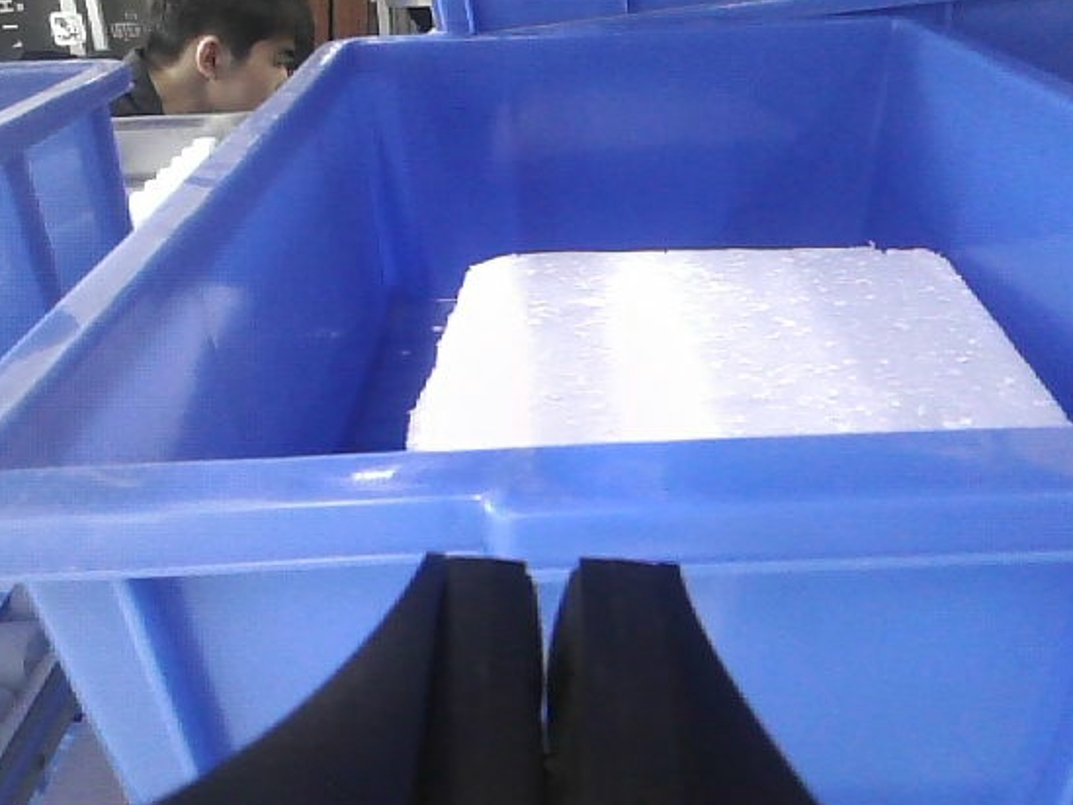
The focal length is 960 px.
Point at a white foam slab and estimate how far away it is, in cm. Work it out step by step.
Location: (739, 350)
Opposite edges: (436, 355), (1003, 330)
Apparent size = sqrt((1003 - 436)^2 + (355 - 330)^2) = 568 px
True size: about 23.7 cm
Depth = focal length * true size / apparent size = 960 * 23.7 / 568 = 40.1 cm
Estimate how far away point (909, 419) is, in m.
0.349
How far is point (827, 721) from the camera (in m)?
0.217
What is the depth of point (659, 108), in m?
0.584
